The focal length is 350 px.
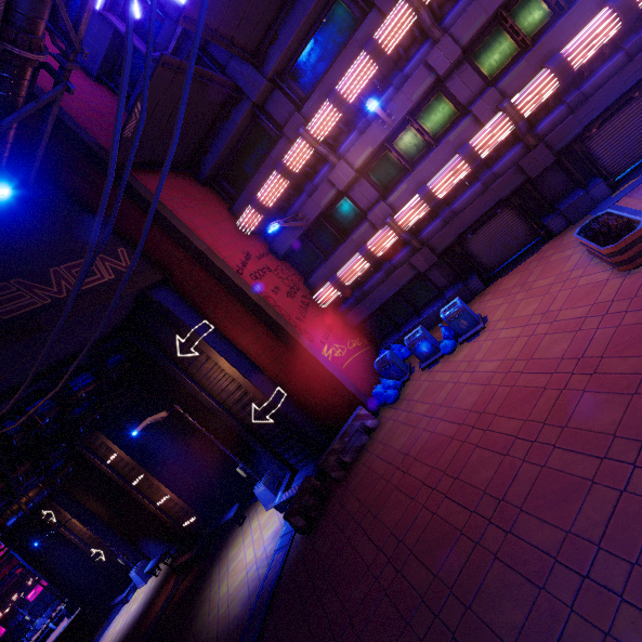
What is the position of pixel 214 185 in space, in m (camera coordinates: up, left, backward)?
(6.03, 4.69, -15.36)

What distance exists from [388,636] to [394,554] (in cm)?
143

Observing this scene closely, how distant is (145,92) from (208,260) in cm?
1033

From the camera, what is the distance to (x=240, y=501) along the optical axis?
1753 centimetres

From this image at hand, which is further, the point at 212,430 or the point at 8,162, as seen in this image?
the point at 212,430

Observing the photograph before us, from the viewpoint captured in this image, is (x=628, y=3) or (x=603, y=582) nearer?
(x=603, y=582)

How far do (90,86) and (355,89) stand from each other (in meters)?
11.0

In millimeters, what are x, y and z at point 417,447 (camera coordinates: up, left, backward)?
(-3517, -2696, -9674)

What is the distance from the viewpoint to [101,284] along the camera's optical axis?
36.2ft

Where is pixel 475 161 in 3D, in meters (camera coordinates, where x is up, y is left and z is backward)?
(5.49, -5.34, -11.66)

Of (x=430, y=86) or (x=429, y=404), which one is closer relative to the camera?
(x=429, y=404)

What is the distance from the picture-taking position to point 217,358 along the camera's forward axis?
510 inches

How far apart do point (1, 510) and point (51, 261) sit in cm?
1379

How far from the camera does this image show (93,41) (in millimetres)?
14051

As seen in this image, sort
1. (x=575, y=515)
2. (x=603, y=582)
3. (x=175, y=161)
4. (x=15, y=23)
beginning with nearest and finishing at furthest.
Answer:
(x=603, y=582) < (x=575, y=515) < (x=15, y=23) < (x=175, y=161)

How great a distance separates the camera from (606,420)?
593 cm

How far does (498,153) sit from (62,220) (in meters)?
15.4

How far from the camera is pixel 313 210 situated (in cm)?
1447

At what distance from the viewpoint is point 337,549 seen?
9180 millimetres

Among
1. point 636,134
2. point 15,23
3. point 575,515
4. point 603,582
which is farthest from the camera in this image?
point 636,134

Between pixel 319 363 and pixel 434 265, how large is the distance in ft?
21.1

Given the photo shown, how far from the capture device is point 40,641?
115 feet

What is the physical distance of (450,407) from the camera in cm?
981
